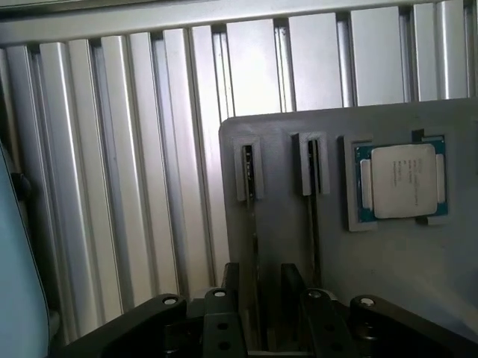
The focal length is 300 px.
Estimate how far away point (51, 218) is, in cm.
19.5
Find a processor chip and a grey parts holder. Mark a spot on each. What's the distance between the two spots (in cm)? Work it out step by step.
Processor chip: at (404, 169), depth ≈ 17.0 cm
Grey parts holder: at (417, 264), depth ≈ 18.8 cm
Difference in the image plane ≈ 6.3 cm
Depth difference = 18.8 - 17.0 = 1.8 cm
Distance = sqrt(difference in the image plane^2 + depth difference^2) = sqrt(6.3^2 + 1.8^2) = 6.6 cm
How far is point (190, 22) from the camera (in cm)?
18.7
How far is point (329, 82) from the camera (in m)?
0.188
